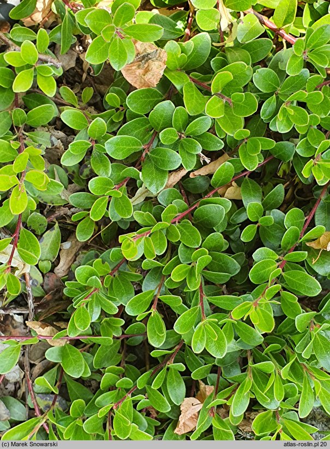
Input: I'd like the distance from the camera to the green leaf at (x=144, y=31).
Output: 24.6 cm
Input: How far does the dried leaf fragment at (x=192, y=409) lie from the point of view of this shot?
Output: 28.3 cm
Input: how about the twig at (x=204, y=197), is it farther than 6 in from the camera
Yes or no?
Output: Yes
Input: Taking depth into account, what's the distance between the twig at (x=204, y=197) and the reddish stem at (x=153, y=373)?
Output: 8.7 cm
